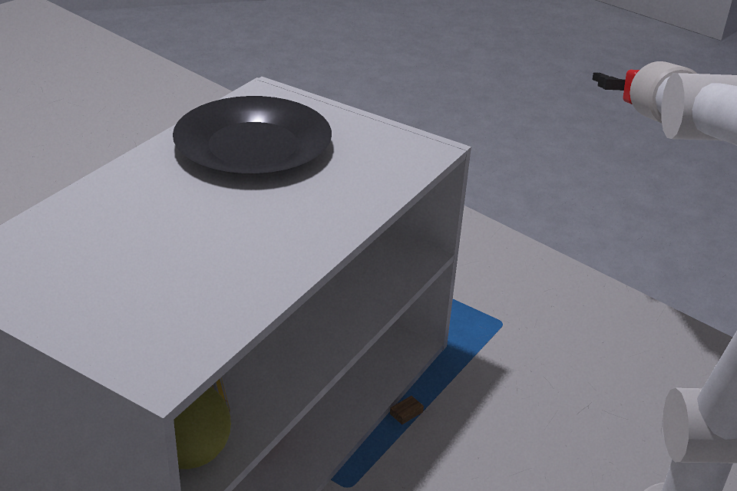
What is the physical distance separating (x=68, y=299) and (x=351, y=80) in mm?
2435

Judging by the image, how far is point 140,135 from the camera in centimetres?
159.3

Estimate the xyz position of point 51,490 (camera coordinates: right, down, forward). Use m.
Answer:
(-0.282, 0.219, 0.860)

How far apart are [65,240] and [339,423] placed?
1.234 feet

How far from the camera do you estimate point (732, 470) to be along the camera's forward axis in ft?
3.46

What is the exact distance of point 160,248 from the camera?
33.93 inches

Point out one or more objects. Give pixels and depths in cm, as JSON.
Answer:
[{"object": "plate", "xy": [252, 134], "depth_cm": 102.7}]

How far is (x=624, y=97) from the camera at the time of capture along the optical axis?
1.12 meters

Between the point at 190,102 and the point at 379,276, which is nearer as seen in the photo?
the point at 379,276

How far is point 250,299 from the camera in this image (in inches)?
31.83

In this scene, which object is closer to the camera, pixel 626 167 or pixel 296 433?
pixel 296 433

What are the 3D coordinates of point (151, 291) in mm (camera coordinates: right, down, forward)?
(-182, 39, 811)

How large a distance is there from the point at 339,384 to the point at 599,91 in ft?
7.52

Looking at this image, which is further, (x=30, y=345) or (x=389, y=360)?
(x=389, y=360)

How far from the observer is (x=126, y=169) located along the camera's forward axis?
967 mm

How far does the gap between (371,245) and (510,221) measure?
145.7 cm

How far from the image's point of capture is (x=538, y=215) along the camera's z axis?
8.361ft

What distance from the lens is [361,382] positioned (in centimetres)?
112.7
